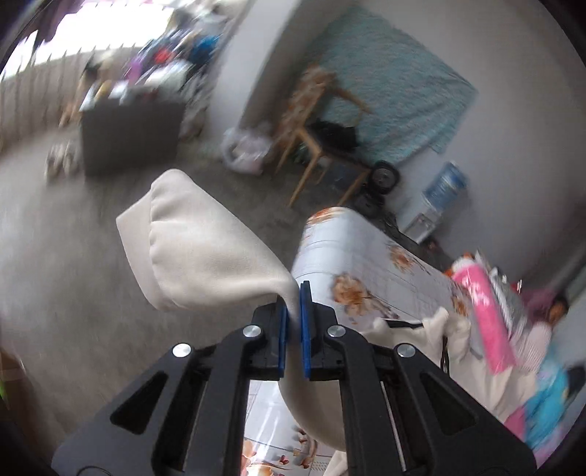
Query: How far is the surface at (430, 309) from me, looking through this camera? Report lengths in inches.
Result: about 17.8 in
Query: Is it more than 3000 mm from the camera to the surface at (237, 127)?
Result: no
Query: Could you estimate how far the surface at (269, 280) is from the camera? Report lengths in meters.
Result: about 0.099 m
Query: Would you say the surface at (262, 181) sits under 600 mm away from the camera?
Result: no
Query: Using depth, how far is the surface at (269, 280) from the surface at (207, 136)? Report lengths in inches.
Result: about 62.8 in
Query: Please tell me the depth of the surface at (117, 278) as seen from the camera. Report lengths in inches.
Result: about 23.2 in
